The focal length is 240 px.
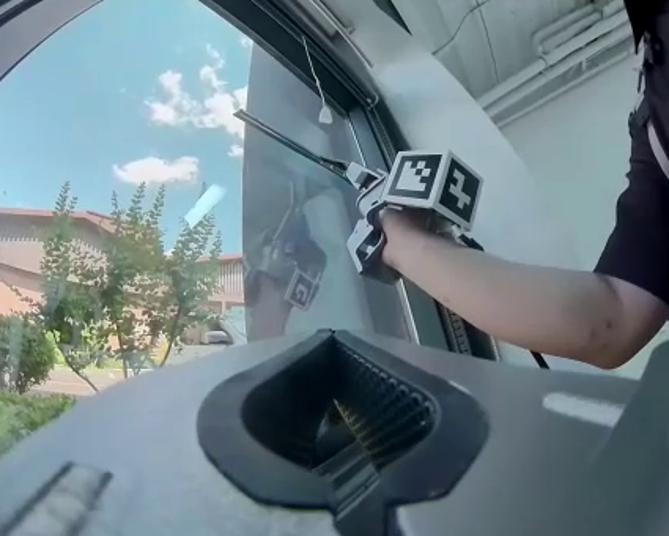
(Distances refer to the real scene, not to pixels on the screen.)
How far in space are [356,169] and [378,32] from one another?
96.3cm

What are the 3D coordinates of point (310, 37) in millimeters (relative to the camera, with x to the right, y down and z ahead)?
(-53, -532, 389)

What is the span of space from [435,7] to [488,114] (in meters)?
0.935

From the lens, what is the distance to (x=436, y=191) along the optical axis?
0.674 feet

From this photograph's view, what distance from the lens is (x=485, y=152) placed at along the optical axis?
0.482m

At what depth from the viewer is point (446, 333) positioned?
45.5 centimetres

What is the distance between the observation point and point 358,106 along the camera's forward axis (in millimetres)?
632

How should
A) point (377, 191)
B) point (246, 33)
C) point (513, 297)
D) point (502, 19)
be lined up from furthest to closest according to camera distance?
point (502, 19), point (246, 33), point (377, 191), point (513, 297)

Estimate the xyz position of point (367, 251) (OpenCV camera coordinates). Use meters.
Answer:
(0.041, -0.020, 0.292)

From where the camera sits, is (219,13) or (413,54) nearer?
(219,13)

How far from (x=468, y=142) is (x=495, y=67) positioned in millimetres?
1905

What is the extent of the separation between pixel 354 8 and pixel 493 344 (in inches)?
57.53

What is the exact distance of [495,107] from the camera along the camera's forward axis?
142.0 centimetres

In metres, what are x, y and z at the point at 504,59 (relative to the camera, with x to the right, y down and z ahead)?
(1.502, -1.672, 1.273)

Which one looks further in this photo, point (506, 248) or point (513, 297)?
point (506, 248)

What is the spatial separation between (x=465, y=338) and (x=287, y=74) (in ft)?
2.501

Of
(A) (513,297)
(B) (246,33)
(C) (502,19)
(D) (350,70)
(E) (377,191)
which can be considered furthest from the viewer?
(C) (502,19)

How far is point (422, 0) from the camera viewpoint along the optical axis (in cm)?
85.7

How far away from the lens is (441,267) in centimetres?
23.9

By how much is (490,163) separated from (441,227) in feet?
1.251

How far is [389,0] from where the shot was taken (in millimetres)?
762

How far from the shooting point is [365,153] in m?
0.609

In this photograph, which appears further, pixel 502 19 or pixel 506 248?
pixel 502 19
